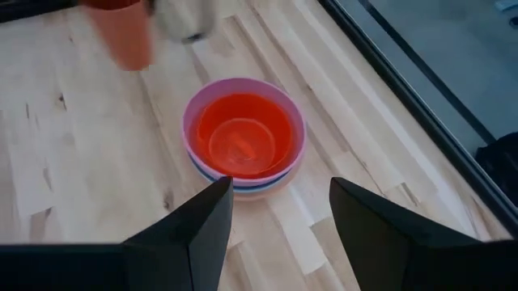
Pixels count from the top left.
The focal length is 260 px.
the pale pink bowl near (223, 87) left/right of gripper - Left.
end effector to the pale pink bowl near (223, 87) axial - 26.0 centimetres.
